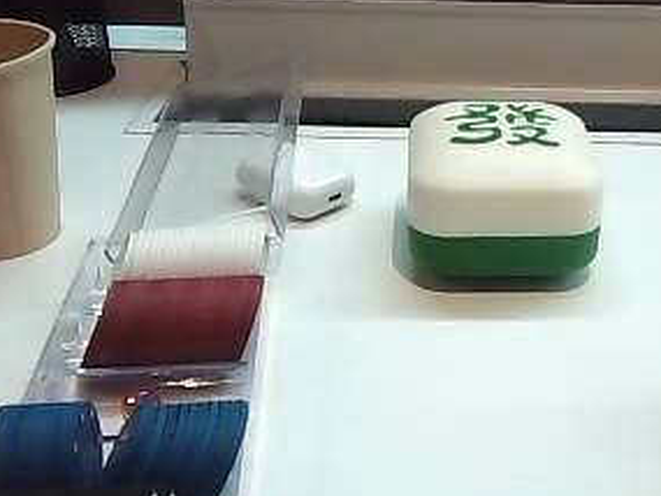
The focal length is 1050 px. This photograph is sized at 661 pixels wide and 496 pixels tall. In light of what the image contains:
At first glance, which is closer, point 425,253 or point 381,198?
point 425,253

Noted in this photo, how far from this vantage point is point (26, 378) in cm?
42.7

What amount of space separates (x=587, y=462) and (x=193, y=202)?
270 mm

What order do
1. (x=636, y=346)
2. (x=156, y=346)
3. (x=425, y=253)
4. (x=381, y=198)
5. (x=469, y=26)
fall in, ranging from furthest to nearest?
1. (x=469, y=26)
2. (x=381, y=198)
3. (x=425, y=253)
4. (x=636, y=346)
5. (x=156, y=346)

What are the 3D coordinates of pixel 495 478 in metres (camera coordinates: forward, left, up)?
(0.356, -0.056, -0.079)

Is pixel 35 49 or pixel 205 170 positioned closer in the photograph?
pixel 35 49

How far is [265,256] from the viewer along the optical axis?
0.432 meters

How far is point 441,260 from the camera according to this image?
1.508 feet

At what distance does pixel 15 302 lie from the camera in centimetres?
48.0

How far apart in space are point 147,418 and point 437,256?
0.166 m

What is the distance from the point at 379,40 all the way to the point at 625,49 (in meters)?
0.167

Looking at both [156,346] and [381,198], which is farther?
[381,198]

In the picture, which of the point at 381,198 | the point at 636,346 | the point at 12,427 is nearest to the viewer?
the point at 12,427

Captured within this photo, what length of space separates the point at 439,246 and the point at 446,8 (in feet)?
0.947

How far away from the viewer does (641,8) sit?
679 millimetres

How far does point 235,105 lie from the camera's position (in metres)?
0.676

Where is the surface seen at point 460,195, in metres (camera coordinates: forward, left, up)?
(0.444, -0.055, 0.022)

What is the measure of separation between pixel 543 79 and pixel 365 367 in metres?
0.354

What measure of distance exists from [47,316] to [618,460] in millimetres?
247

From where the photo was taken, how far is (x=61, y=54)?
0.704 m

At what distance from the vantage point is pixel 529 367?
16.22 inches

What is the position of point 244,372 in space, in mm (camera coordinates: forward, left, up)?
(403, 31, -46)

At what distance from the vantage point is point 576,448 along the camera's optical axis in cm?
36.7
